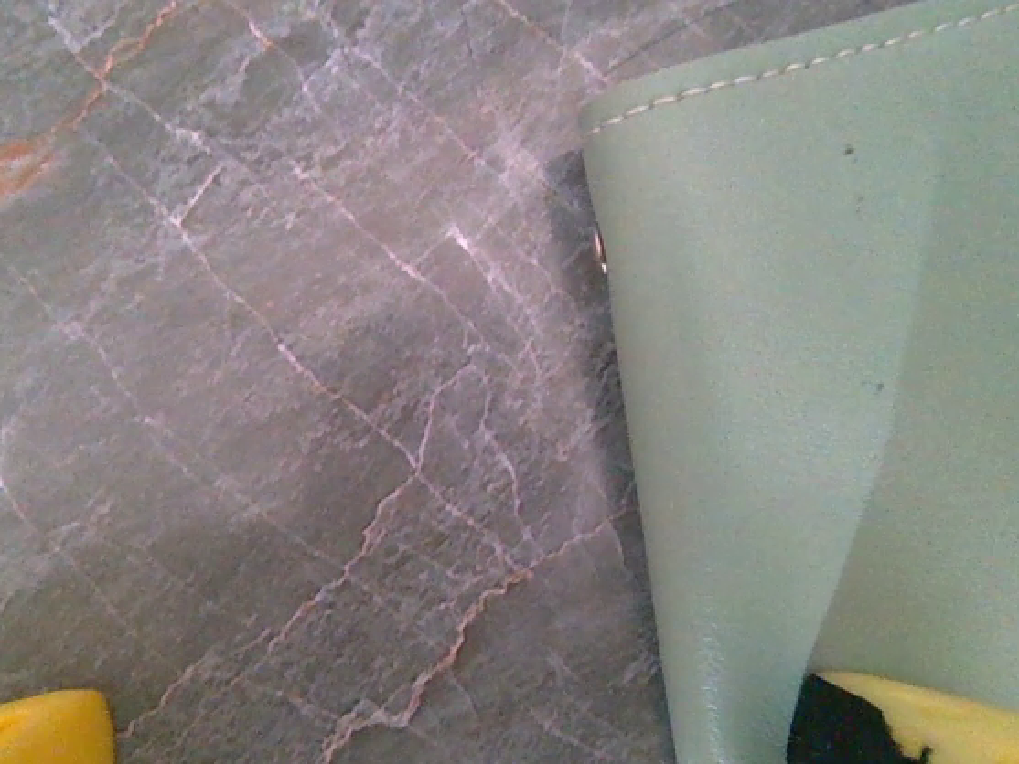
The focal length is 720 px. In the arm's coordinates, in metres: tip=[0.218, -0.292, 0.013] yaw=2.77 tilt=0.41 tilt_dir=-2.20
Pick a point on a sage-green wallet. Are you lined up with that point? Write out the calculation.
Sage-green wallet: at (816, 200)
Spot straight below the gripper: (450, 692)
Gap right in the image: about 0.039 m
Gap up in the image: about 0.061 m
Image right, in the arm's axes = (cos(yaw), sin(yaw)) = (cos(2.77), sin(2.77)) = (-0.932, 0.363)
Image up, in the arm's axes = (-sin(yaw), cos(yaw)) = (-0.363, -0.932)
Move = gap right * image right + gap up * image up = 0.039 * (-0.932, 0.363) + 0.061 * (-0.363, -0.932) = (-0.058, -0.043) m
Target = tip + move = (0.218, -0.292) + (-0.058, -0.043) = (0.160, -0.335) m
Length of the move = sqrt((-0.058)^2 + (-0.043)^2) = 0.072 m
Lined up (within 0.02 m)? 0.072 >= 0.02, so no
